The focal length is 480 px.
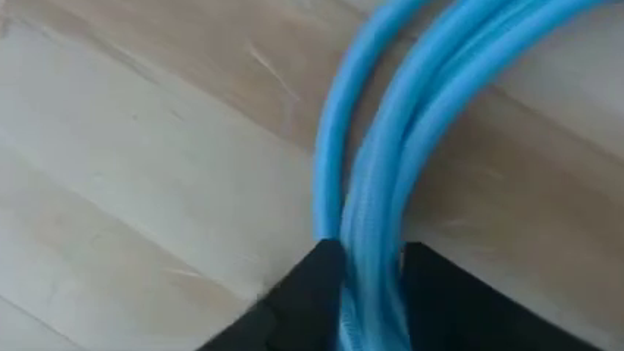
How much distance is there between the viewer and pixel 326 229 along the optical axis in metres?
0.12

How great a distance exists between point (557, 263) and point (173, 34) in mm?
108

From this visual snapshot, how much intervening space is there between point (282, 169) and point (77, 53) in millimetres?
62

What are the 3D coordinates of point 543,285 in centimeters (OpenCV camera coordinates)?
(5.6, 2.7, 11.2)

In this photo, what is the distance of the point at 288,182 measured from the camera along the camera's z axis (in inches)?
4.76

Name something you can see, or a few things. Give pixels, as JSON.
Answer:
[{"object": "strands", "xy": [369, 278]}]

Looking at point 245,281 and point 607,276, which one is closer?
point 607,276

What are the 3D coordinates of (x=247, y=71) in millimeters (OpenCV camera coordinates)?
(-16, -25, 117)

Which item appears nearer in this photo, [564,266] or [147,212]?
[564,266]

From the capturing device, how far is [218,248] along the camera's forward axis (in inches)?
5.08

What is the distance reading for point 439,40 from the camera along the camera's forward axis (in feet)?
0.32

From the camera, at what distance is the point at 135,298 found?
13.8cm

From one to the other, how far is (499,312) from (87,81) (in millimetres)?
113

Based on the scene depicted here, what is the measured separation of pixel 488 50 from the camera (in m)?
0.10

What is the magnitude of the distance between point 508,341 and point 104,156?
11.0 centimetres

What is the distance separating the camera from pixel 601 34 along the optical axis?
3.89 inches

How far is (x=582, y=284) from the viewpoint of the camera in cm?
11.0
